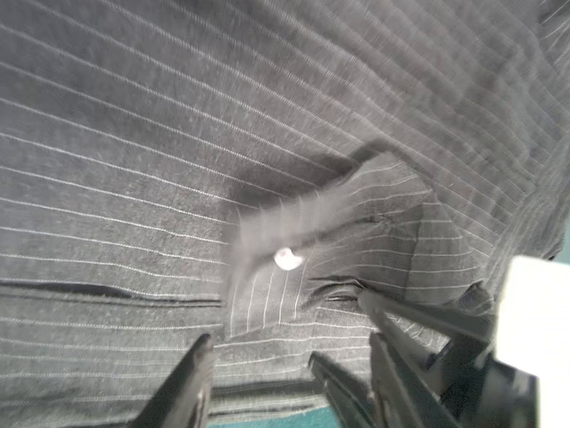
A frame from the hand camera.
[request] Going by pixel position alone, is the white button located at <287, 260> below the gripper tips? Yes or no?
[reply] no
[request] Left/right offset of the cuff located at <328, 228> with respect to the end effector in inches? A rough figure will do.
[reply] 1 inch right
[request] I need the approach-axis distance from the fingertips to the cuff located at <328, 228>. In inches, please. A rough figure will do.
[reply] about 4 inches
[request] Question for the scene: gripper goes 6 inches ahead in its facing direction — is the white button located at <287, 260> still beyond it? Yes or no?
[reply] no
